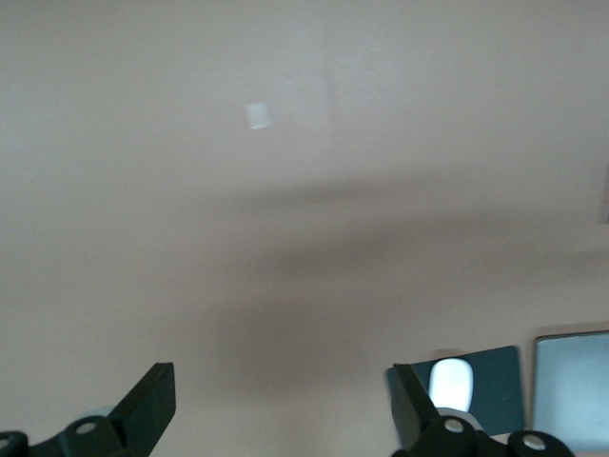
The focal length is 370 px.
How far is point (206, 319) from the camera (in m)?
0.556
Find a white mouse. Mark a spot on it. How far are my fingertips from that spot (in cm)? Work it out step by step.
Where the fingertips would meet: pixel (284, 372), depth ~ 16.4 cm
White mouse: pixel (451, 380), depth ~ 55.5 cm
Ahead = object depth - fingertip depth = 55.5 - 16.4 = 39.1 cm
Right of the fingertips ~ 22.8 cm
Down from the fingertips ~ 16.1 cm
Straight-line distance = sqrt(ahead**2 + right**2 + down**2) = sqrt(39.1**2 + 22.8**2 + 16.1**2) = 48.0 cm
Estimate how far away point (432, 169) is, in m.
0.485
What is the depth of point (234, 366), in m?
0.577
